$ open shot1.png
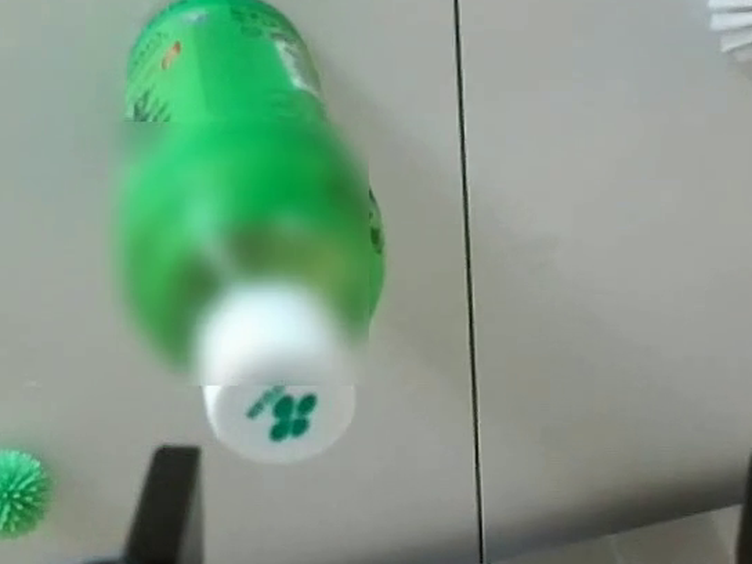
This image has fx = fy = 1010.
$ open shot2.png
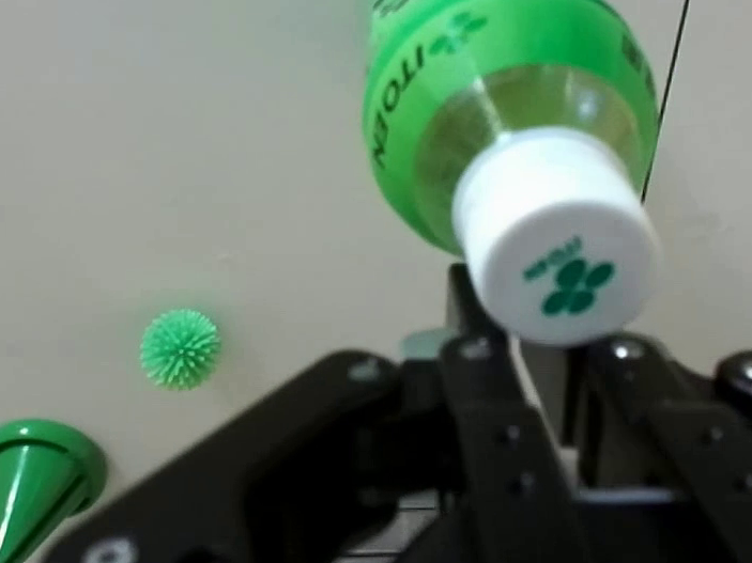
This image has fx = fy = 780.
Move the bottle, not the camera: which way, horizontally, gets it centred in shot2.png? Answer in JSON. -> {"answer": "left"}
